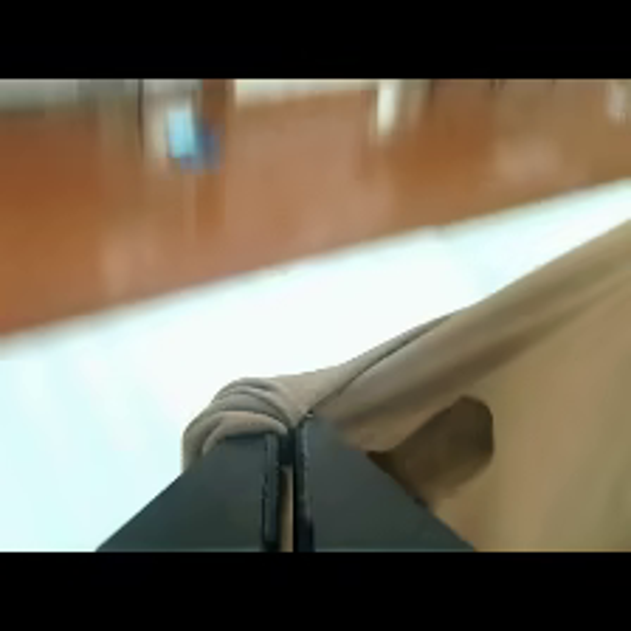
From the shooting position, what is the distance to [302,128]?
134.6 cm

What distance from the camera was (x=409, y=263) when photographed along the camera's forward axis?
1113 millimetres

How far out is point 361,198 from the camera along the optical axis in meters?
1.21

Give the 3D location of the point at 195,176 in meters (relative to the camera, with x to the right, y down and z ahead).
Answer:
(-0.169, -0.261, 1.171)

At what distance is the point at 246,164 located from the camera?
1.23 m

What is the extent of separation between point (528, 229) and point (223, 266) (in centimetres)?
58.3

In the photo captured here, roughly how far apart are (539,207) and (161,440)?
881 millimetres

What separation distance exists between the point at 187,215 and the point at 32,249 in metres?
0.25

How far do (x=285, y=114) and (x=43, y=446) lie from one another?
0.88 metres

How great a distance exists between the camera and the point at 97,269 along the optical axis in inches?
38.47

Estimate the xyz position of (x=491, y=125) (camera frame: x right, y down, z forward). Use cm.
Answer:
(43.8, -44.6, 149.7)

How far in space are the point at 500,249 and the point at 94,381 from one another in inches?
28.60

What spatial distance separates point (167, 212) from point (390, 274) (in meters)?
0.37

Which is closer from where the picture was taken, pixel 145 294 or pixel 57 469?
pixel 57 469

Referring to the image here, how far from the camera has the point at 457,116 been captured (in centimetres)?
149.6

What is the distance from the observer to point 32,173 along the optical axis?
110.1cm

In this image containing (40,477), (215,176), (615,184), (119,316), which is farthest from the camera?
(615,184)

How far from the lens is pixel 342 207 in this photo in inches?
46.71

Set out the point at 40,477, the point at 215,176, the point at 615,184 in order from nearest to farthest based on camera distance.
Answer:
the point at 40,477 → the point at 215,176 → the point at 615,184

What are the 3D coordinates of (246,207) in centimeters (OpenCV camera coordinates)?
(-7.9, -20.1, 113.7)

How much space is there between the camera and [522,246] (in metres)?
1.20

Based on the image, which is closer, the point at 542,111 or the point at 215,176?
the point at 215,176

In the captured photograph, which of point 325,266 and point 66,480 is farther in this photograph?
point 325,266
